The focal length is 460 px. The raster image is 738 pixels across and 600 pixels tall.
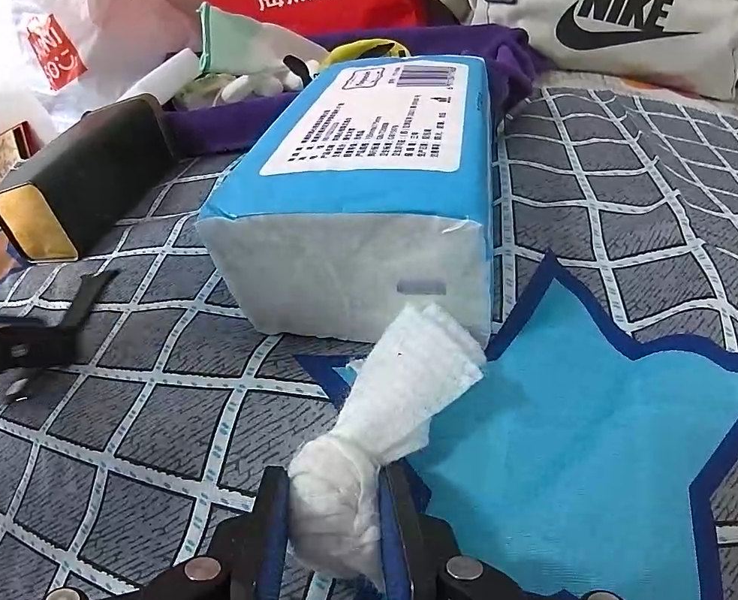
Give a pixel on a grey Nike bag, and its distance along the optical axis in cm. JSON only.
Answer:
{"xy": [612, 16], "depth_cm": 31.8}

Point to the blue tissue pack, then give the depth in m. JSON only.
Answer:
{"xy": [363, 168], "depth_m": 0.137}

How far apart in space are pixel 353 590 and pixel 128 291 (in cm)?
18.0

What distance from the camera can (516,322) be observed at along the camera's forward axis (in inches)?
6.13

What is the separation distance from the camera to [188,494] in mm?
125

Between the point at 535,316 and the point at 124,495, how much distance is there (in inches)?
6.04

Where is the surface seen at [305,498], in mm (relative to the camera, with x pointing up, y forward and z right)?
(-47, 103, -15)

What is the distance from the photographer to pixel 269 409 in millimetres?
142

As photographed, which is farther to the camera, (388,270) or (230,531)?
(388,270)

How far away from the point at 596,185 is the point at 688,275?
0.079m

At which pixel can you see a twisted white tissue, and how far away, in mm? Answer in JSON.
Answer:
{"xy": [402, 370], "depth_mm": 128}

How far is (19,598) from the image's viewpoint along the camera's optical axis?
9.9 cm

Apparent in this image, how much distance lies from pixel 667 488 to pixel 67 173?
31.5 cm

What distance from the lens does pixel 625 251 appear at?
6.82 inches

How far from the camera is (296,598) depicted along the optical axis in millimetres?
99

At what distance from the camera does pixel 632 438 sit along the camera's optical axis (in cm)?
11.3

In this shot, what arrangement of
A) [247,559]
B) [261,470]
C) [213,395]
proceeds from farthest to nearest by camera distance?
[213,395]
[261,470]
[247,559]

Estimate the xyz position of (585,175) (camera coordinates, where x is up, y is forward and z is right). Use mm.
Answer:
(68, 221, 114)

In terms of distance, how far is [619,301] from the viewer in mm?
155

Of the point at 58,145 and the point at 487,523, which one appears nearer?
the point at 487,523

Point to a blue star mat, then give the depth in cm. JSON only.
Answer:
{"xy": [588, 452], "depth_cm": 11.4}

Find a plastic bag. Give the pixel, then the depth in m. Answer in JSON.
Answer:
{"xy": [76, 1], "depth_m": 0.345}

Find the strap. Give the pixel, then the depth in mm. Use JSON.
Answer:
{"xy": [94, 293], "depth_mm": 215}
